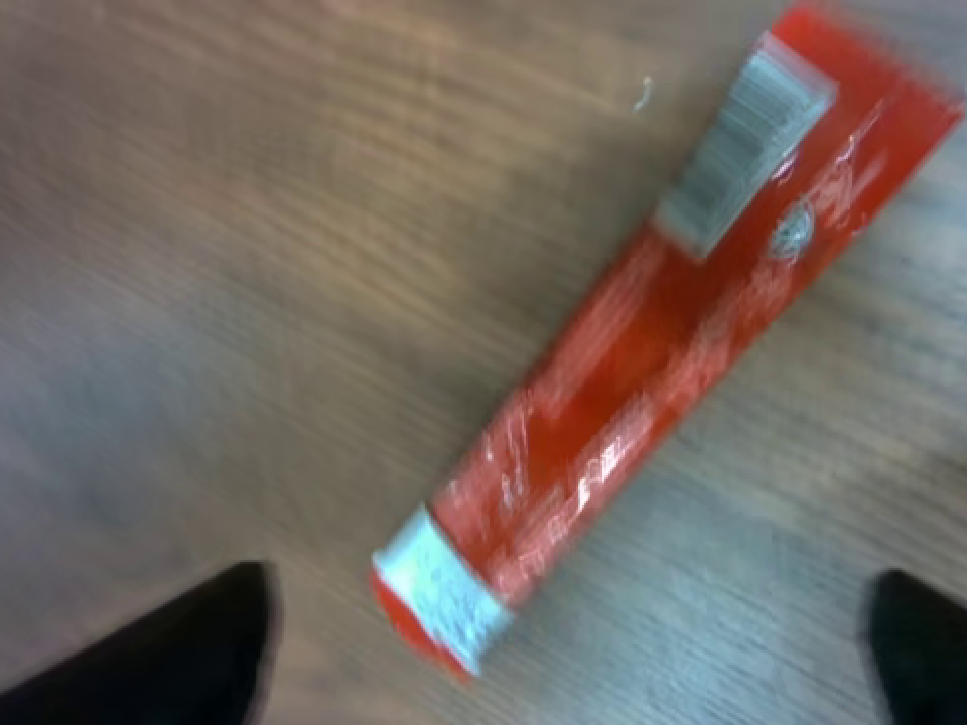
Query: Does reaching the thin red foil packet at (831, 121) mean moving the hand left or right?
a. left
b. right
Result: b.
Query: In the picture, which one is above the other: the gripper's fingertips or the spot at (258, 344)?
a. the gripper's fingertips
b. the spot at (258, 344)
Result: b.
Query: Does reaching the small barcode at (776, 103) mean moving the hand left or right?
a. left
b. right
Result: b.
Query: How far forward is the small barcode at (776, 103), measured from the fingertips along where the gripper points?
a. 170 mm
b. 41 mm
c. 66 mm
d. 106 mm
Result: b.
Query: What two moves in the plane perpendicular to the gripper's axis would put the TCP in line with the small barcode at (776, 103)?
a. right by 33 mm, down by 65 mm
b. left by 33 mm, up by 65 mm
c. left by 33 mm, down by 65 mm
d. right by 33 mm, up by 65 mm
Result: d.
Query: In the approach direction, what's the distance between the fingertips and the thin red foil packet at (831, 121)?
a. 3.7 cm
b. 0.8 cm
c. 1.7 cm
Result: a.
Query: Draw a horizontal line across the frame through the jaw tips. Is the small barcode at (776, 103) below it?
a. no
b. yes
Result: a.
